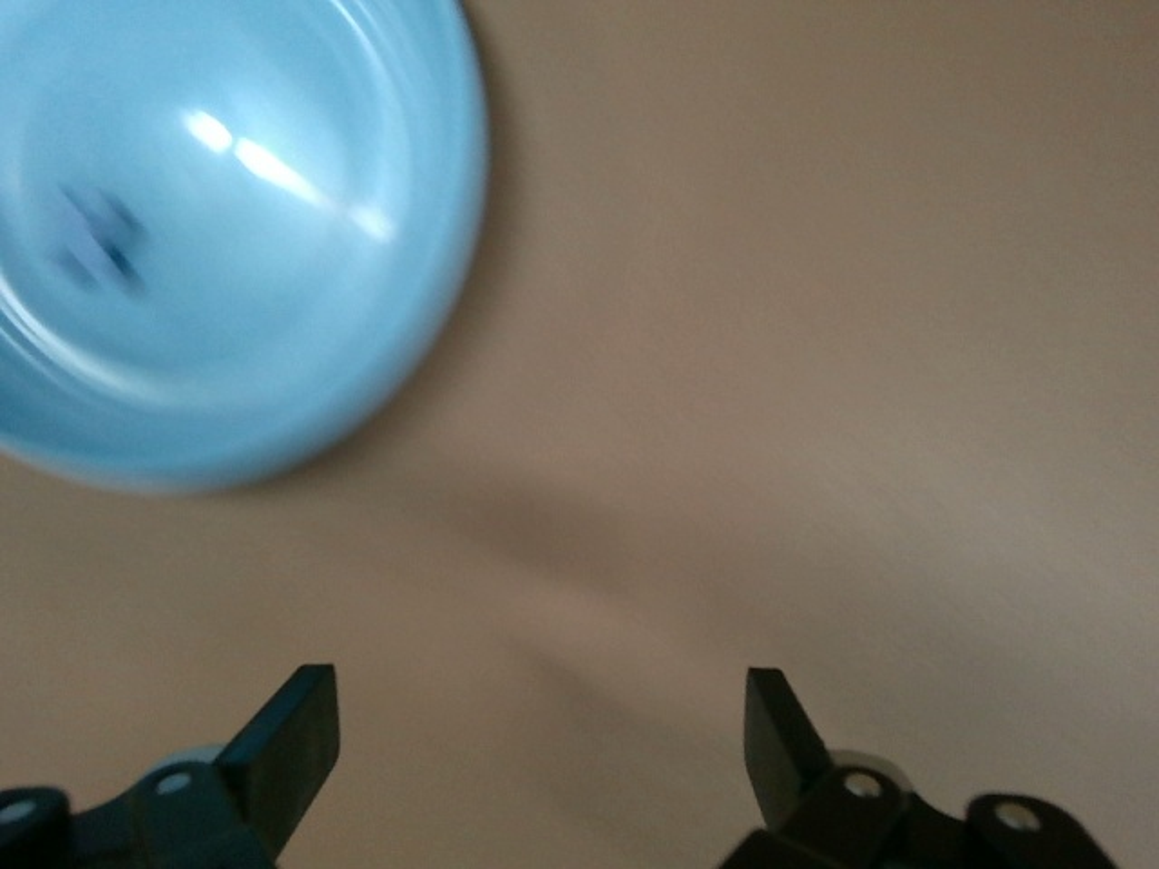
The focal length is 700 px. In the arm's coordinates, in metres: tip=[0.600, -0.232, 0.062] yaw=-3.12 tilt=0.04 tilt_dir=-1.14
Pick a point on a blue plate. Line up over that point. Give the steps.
Blue plate: at (270, 270)
Going straight down, the gripper lands at: (557, 620)
Offset right in the picture ≈ -0.087 m
Offset up in the picture ≈ 0.114 m
Picture right, in the arm's axes = (cos(yaw), sin(yaw)) = (cos(-3.12), sin(-3.12)) = (-1.000, -0.022)
Picture up, in the arm's axes = (-sin(yaw), cos(yaw)) = (0.022, -1.000)
Move = offset right × picture right + offset up × picture up = -0.087 × (-1.000, -0.022) + 0.114 × (0.022, -1.000) = (0.090, -0.112) m
New position = tip + move = (0.600, -0.232) + (0.090, -0.112) = (0.690, -0.344) m
Length of the move = √(0.090² + (-0.112)²) = 0.144 m
Lined up before moving (within 0.02 m)? 0.144 ≥ 0.02, so no
